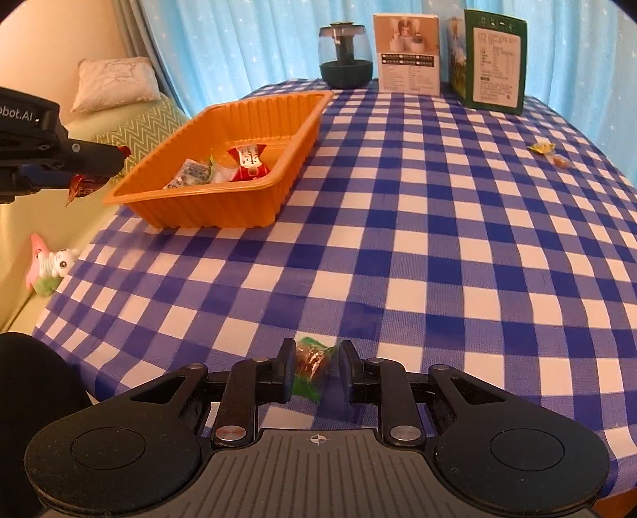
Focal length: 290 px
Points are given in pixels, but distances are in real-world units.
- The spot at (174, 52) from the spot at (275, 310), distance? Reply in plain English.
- Roughly 148.5 centimetres.
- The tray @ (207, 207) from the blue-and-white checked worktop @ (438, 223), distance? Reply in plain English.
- Roughly 21.2 centimetres.
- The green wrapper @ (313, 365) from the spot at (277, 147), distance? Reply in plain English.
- Roughly 35.4 centimetres.
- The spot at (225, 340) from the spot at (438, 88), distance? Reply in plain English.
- Roughly 61.9 centimetres.
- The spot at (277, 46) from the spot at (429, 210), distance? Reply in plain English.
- Roughly 100.5 centimetres.
